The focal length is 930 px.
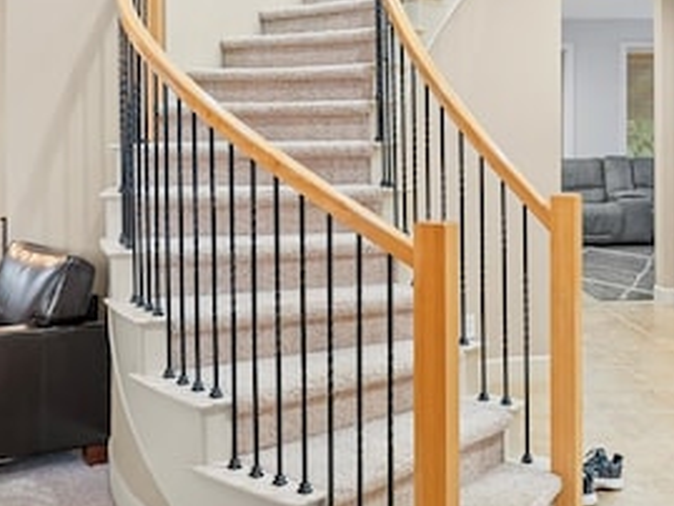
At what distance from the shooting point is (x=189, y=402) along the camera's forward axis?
2.60 m

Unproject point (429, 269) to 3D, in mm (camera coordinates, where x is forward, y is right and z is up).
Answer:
(2134, 209, -33)

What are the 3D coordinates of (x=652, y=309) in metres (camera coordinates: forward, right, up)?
(6.76, 2.24, -0.38)

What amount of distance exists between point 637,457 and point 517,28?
2207 millimetres

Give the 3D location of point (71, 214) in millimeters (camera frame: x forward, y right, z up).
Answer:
(4122, -1185, 177)

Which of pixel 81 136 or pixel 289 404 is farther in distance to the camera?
pixel 81 136

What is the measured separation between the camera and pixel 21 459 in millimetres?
3645

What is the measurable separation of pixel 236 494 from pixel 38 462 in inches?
60.4

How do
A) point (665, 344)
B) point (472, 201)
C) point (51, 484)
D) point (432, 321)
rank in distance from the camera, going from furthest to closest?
point (665, 344), point (472, 201), point (51, 484), point (432, 321)

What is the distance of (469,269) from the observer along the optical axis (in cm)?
490

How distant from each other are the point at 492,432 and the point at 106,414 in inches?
58.8

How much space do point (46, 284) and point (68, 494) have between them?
0.76 m

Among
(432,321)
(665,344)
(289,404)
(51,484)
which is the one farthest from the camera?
(665,344)

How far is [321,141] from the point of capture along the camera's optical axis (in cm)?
400

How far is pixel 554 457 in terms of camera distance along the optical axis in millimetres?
3093

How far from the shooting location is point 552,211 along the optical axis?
9.64 feet

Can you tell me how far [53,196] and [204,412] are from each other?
190 cm

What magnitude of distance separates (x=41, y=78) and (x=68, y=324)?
118 centimetres

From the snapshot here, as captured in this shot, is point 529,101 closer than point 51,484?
No

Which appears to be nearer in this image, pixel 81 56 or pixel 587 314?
pixel 81 56

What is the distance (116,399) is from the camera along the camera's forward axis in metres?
3.12

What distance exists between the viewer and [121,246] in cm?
320

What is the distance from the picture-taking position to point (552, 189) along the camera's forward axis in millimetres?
4911
